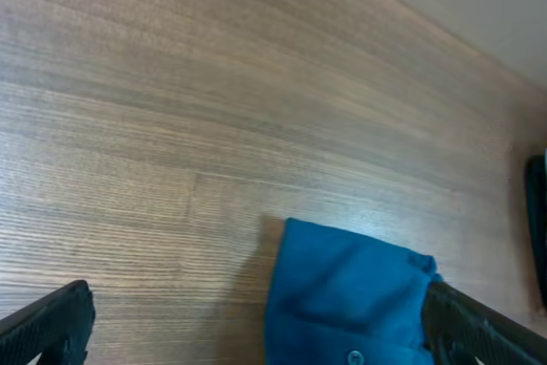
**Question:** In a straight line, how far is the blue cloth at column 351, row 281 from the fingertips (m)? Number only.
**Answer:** 0.254

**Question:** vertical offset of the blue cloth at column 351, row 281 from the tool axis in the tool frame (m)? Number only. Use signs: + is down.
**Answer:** 0.160

